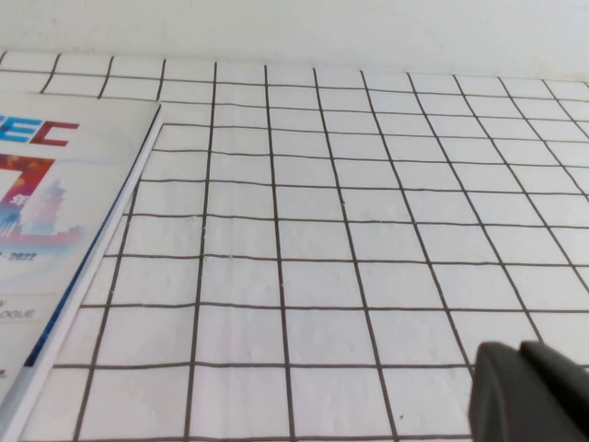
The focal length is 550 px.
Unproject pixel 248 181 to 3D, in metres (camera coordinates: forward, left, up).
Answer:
(0.425, 0.032, 0.042)

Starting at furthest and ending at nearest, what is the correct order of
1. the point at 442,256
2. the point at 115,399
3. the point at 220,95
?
the point at 220,95
the point at 442,256
the point at 115,399

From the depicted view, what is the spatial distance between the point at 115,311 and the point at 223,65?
34.8cm

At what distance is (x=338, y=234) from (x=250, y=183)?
0.08 m

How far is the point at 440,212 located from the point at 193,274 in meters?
0.19

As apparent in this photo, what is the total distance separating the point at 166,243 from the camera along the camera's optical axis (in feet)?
1.19

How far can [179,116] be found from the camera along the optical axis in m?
0.49

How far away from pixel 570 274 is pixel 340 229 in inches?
6.14

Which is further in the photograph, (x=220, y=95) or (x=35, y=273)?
(x=220, y=95)

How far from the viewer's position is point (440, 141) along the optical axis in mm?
501

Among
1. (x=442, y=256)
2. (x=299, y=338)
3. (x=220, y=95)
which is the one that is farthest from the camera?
(x=220, y=95)

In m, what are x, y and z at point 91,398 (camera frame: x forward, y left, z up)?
(0.271, 0.097, -0.079)

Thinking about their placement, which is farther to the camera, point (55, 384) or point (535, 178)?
point (535, 178)

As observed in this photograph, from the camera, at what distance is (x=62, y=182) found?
385mm

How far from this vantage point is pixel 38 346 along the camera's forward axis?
0.28 meters

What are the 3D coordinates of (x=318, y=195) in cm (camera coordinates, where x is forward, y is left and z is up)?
(42.0, -2.2, 3.1)

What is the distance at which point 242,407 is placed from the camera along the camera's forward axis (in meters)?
0.28

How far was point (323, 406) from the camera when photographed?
280mm

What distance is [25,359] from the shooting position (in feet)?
0.90

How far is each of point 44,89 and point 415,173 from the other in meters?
0.34

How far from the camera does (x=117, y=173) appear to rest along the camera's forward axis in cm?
40.2

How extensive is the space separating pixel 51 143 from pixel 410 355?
305 millimetres

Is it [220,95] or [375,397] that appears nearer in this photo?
[375,397]
